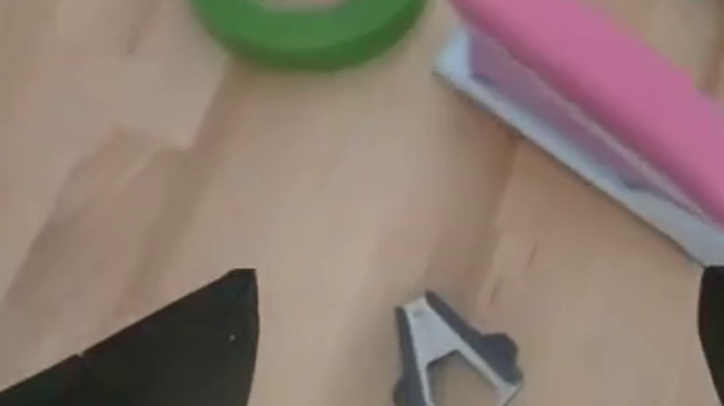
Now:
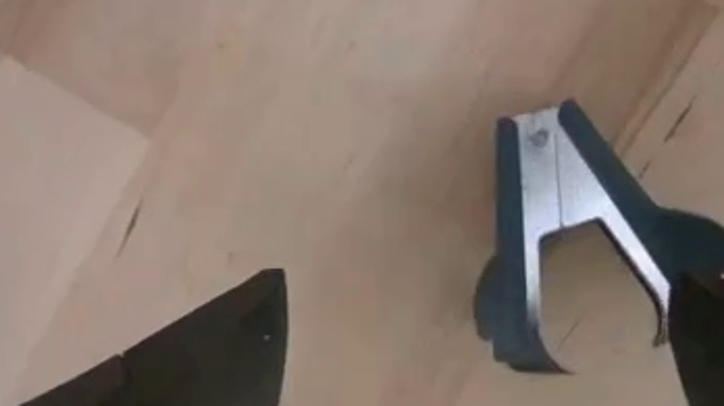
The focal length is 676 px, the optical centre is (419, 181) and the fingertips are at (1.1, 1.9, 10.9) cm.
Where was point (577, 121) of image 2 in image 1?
[435, 301]
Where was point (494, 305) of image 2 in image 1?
[406, 404]
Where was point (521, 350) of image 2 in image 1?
out of view
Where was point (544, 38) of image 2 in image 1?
[412, 261]
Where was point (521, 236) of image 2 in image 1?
[416, 364]
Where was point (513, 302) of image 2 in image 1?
[417, 400]
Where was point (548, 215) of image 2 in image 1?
[429, 352]
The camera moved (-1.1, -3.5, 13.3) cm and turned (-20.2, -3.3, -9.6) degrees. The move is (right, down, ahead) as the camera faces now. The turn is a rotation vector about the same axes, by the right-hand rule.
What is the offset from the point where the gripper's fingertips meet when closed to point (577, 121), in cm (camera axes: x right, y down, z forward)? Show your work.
Match in image 1: (435, 301)
Lens distortion: small
Corrected for the turn = (435, 301) rotated by (20.2, 3.3, 9.6) degrees = (474, 66)
Disparity in x = 474 - 577 = -103 px
Pixels from centre = 474 - 419 = 55 px
Depth = (focal length * move right - pixels from centre * move ahead) / disparity = (676 * (-1.1) - 55 * 13.3) / (-103) = (-743.6 - 731.5) / (-103) = -1475.1 / (-103) = 14.3 cm
Right of the camera = (x - centre x) * depth / focal length = (577 - 419) * 14.3 / 676 = 3.3 cm
Down from the camera = (y - centre y) * depth / focal length = (121 - 181) * 14.3 / 676 = -1.3 cm
From the fingertips = (right, down, depth) - fingertips = (3.3, -1.3, 14.3) - (1.1, 1.9, 10.9) = (2.2, -3.2, 3.4) cm
Would closing now pinch that exact spot? no
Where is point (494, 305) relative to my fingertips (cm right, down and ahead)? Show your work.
Match in image 1: (406, 404)
Lens distortion: small
Corrected for the turn = (406, 404) rotated by (20.2, 3.3, 9.6) degrees = (429, 157)
Disparity in y = 157 - 305 = -148 px
Pixels from centre = 157 - 181 = -24 px
Depth = (focal length * move down - pixels from centre * move ahead) / disparity = (676 * (-3.5) - (-24) * 13.3) / (-148) = (-2366 - (-319.2)) / (-148) = -2046.8 / (-148) = 13.8 cm
Right of the camera = (x - centre x) * depth / focal length = (494 - 419) * 13.8 / 676 = 1.5 cm
Down from the camera = (y - centre y) * depth / focal length = (305 - 181) * 13.8 / 676 = 2.5 cm
From the fingertips = (right, down, depth) - fingertips = (1.5, 2.5, 13.8) - (1.1, 1.9, 10.9) = (0.4, 0.6, 2.9) cm
Would closing now pinch that exact spot? no
